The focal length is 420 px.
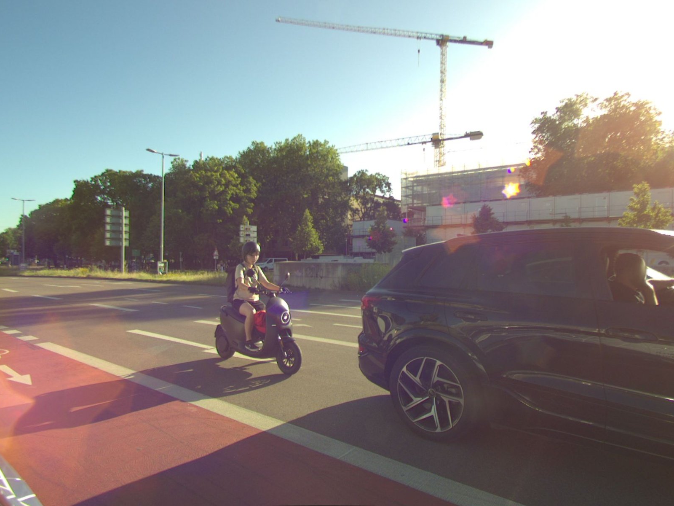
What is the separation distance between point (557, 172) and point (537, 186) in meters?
4.51

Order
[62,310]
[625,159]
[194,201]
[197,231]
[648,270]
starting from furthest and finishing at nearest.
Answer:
[197,231], [194,201], [625,159], [62,310], [648,270]

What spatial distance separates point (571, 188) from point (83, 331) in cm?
5545

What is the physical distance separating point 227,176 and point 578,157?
48.1 metres

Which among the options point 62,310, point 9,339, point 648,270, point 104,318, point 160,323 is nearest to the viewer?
point 648,270

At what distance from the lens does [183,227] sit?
58731mm

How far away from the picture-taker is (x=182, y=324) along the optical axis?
9.55 meters

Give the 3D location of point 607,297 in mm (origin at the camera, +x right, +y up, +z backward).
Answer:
(1744, -281, -2771)

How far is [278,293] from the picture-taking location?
5.53 m

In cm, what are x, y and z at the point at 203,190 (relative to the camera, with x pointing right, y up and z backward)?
(-2010, 905, -6245)

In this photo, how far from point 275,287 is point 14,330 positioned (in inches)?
272

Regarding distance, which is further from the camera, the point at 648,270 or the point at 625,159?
the point at 625,159

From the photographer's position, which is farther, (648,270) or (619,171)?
(619,171)

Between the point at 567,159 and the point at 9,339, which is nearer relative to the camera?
the point at 9,339

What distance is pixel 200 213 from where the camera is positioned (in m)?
67.8

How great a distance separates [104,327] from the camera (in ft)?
29.3

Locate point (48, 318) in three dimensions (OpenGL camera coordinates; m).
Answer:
(-7.31, -1.62, -10.44)

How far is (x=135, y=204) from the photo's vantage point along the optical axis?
7396 cm

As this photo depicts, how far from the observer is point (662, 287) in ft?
10.9

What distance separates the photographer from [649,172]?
47.7m

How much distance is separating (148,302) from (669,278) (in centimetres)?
1429

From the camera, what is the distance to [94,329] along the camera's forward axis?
884cm

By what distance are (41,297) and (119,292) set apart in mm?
2976
